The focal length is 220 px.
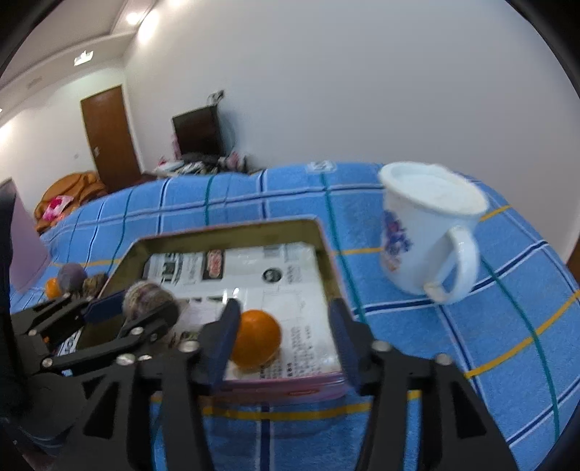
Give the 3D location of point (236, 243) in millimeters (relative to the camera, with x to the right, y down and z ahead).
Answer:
(-49, -6, 227)

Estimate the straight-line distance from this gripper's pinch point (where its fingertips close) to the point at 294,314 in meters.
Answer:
0.049

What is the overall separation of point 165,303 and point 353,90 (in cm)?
117.4

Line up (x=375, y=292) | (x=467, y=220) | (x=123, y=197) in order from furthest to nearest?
(x=123, y=197)
(x=375, y=292)
(x=467, y=220)

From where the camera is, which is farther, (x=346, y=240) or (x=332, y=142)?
(x=332, y=142)

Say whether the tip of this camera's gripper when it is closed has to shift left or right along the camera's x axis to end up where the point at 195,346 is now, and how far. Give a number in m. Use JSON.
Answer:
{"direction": "left", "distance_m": 0.035}

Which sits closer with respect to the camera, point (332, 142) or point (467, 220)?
point (467, 220)

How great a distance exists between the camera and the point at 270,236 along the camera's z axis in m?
0.223

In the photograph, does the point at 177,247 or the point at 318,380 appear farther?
the point at 177,247

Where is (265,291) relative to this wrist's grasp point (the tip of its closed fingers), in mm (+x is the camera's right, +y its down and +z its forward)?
(-18, 2, 69)

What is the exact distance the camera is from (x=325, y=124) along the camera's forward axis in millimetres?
1076

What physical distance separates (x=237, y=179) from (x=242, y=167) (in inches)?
50.41

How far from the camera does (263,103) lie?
124.0 cm

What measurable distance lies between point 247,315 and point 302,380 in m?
0.059

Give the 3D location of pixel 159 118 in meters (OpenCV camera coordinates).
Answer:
(-1.653, -1.731, 2.249)

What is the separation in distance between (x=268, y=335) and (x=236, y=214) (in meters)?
0.170

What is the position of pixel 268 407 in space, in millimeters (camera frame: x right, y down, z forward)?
(-10, 103, 118)

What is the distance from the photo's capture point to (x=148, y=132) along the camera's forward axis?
2675 millimetres

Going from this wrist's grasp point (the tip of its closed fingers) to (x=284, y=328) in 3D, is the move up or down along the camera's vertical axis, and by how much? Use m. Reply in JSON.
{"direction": "down", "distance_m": 0.026}

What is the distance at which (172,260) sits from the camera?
229 mm

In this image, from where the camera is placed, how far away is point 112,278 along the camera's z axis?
0.162 metres

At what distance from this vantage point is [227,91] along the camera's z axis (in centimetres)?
135.4

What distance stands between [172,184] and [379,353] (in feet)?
1.084

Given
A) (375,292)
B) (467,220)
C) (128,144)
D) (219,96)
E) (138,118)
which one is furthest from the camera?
(128,144)

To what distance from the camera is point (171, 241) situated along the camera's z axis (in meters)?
0.218

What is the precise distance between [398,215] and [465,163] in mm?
965

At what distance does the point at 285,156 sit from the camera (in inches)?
54.53
